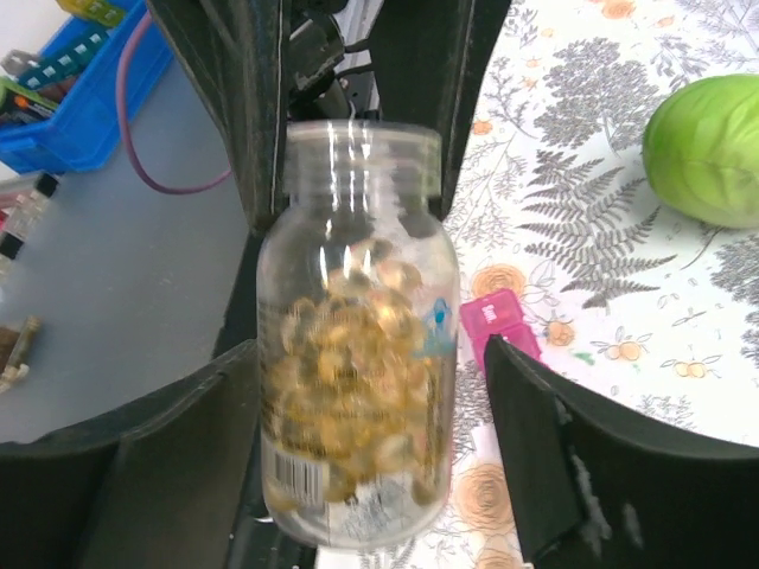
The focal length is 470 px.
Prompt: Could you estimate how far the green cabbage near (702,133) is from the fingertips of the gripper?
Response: 235 millimeters

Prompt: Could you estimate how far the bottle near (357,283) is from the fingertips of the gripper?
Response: 60 millimeters

